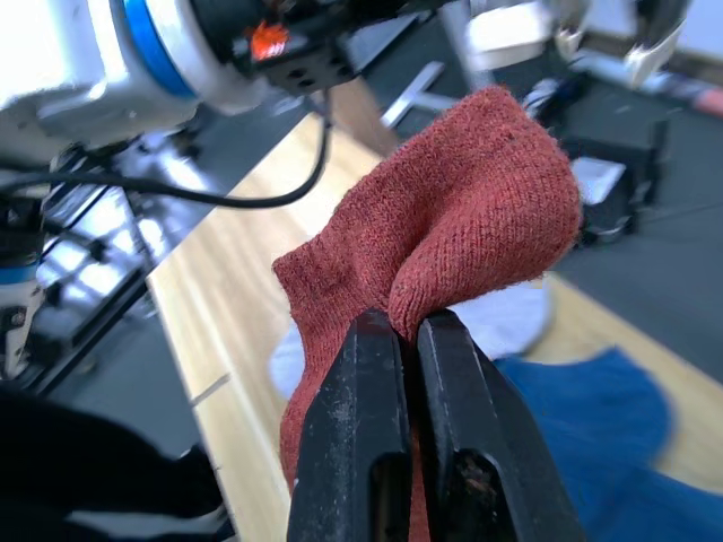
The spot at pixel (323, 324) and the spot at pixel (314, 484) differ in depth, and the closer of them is the spot at pixel (314, 484).
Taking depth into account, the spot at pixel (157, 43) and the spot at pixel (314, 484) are 0.156 metres apart.
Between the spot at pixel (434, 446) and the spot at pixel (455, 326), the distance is 0.023 metres.
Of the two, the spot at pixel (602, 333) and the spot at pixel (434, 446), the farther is the spot at pixel (602, 333).
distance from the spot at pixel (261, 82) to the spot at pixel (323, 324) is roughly 0.106 metres
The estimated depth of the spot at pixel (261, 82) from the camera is 0.176 metres.
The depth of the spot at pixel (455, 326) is 0.078 metres.
